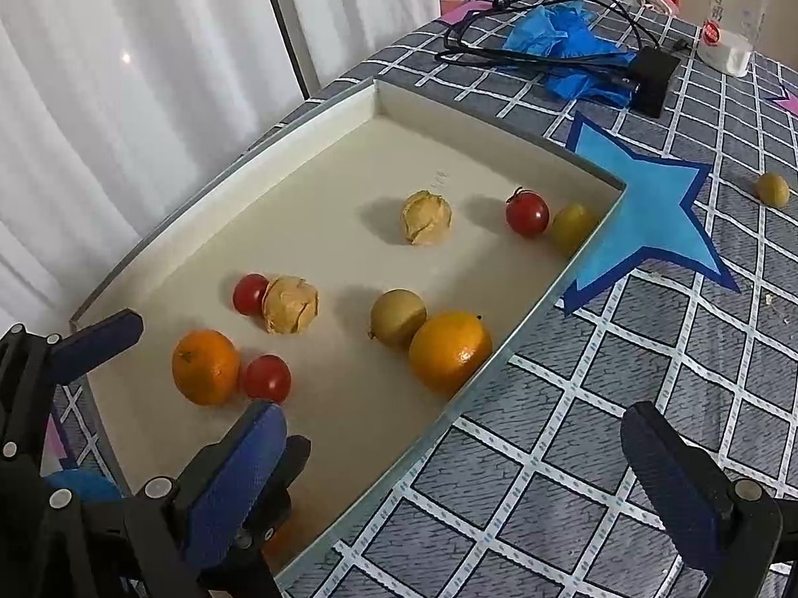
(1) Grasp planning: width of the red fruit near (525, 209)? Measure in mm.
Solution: 25
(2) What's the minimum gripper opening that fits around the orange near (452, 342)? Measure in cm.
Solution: 3.5
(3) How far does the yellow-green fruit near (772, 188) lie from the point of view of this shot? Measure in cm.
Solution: 21.4
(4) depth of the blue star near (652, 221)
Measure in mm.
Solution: 222
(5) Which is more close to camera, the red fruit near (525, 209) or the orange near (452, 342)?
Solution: orange
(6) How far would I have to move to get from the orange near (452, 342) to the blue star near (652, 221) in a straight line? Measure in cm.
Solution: 15.1
